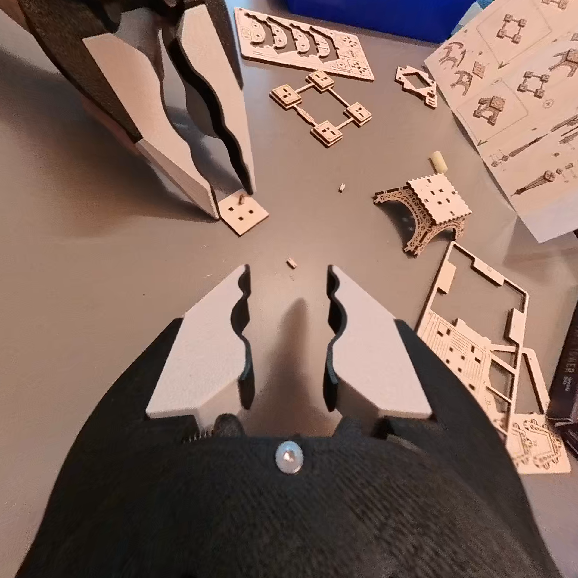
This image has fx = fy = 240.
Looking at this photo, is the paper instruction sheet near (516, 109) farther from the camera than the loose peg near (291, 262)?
Yes
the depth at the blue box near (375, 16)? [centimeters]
33.6 cm
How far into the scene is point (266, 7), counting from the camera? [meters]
0.306 m
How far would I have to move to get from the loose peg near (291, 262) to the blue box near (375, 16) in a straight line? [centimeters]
40.6 cm
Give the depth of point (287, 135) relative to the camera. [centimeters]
23.6 cm
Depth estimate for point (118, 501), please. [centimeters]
4.3 cm
